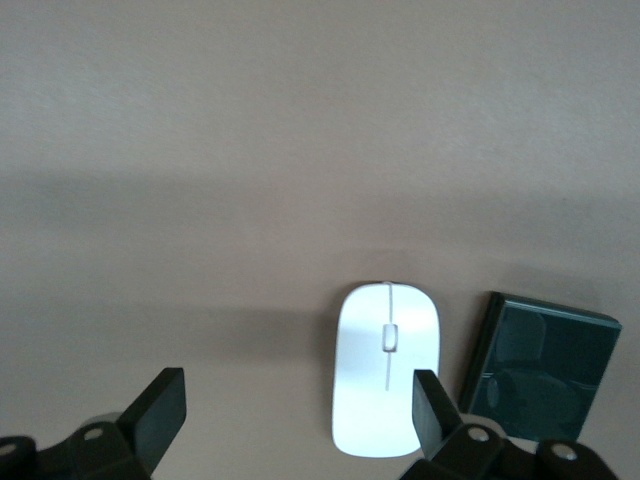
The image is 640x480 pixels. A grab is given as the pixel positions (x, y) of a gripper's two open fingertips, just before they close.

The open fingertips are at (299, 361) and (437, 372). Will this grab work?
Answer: Yes

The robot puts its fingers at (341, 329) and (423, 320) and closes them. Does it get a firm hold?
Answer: No

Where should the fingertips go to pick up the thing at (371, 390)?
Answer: [[314, 364], [421, 370]]

